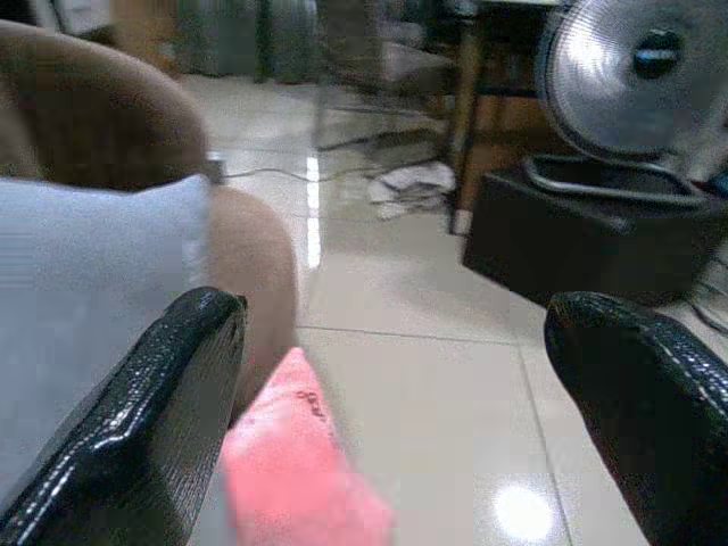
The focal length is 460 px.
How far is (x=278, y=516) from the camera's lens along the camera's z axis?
1.736ft

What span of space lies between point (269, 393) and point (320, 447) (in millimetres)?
99

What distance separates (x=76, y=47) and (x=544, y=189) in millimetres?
1013

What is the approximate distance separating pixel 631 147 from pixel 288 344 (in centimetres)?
89.5

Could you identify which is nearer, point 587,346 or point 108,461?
point 108,461

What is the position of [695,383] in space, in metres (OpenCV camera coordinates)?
(0.045, 0.016, 0.063)

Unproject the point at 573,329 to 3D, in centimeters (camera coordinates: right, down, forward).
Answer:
(4.1, 1.2, 9.2)

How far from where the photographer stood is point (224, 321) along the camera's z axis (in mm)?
87

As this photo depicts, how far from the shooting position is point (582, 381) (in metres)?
0.09

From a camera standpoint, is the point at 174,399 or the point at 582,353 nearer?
the point at 174,399

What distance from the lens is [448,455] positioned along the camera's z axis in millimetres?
892

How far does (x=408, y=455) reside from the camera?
0.89m

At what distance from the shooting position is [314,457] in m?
0.59

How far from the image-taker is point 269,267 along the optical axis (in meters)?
0.74

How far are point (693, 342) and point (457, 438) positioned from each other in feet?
3.02

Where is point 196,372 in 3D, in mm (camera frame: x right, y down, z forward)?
(-26, 16, 72)

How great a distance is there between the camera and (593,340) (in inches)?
3.34

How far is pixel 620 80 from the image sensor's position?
1.01m

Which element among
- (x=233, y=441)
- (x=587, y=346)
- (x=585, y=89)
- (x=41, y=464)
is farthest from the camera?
(x=585, y=89)

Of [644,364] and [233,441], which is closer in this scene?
[644,364]

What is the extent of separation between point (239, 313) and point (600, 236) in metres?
1.11

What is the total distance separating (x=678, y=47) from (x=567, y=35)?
219 millimetres

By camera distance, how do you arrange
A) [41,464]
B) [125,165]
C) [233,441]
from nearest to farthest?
[41,464] < [233,441] < [125,165]
